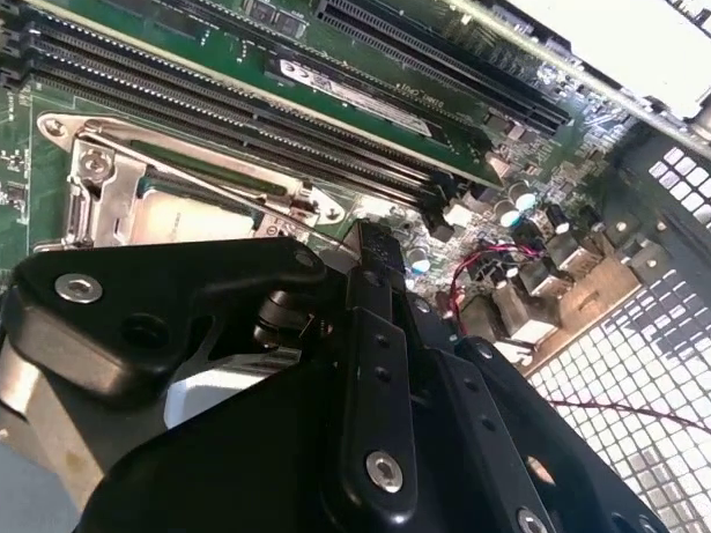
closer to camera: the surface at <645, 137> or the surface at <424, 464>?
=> The surface at <424, 464>.
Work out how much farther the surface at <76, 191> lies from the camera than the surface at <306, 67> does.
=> Roughly 2.2cm.
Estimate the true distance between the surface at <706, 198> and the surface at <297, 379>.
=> Roughly 14.9cm.
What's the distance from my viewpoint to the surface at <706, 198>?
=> Roughly 15.0cm.
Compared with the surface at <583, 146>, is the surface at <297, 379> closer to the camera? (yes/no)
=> Yes.
